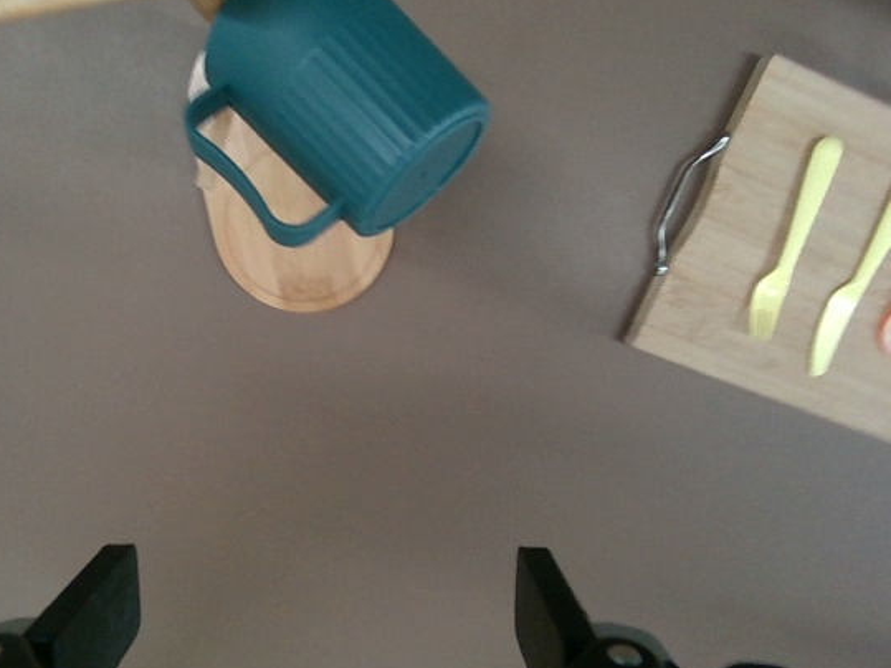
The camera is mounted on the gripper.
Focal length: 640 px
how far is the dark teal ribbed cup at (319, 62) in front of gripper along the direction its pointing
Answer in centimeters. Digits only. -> 8.6
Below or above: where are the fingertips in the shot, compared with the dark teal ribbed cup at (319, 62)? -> below
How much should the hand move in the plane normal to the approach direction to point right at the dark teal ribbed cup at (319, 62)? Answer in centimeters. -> 0.7 left; 15.9 up
